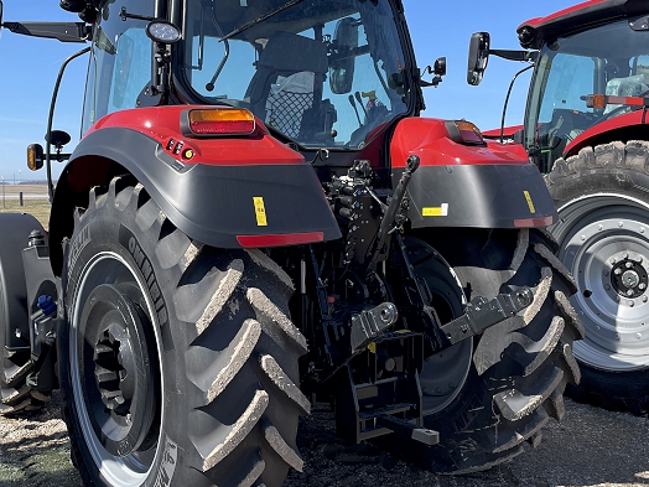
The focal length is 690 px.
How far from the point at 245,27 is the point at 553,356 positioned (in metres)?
2.03

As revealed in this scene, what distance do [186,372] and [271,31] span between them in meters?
1.75

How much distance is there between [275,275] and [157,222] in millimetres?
476

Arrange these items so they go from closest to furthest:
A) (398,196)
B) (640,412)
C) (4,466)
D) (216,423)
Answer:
(216,423)
(398,196)
(4,466)
(640,412)

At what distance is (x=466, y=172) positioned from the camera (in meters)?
3.17

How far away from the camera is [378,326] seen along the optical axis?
268 centimetres

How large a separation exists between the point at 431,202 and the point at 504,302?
58 centimetres

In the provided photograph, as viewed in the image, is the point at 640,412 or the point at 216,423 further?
the point at 640,412

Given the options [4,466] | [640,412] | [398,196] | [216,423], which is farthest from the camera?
[640,412]

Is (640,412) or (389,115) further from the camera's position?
(640,412)

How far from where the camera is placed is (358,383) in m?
3.18

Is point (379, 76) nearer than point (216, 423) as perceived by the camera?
No

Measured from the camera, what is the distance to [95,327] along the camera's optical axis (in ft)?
10.1

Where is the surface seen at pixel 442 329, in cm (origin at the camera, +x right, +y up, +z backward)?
(50, -36, -303)

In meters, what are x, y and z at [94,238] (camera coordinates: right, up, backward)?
(-0.98, 0.02, -2.88)

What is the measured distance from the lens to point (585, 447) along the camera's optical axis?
4.20 m

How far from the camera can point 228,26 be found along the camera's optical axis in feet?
10.3

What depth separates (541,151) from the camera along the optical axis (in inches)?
256

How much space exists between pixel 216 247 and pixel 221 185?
0.72 feet

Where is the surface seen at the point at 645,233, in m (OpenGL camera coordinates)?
(2.22, 0.07, -5.04)

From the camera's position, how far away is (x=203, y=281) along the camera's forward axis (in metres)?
2.36

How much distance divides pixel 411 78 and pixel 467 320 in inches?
60.1

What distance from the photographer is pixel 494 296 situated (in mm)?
3078
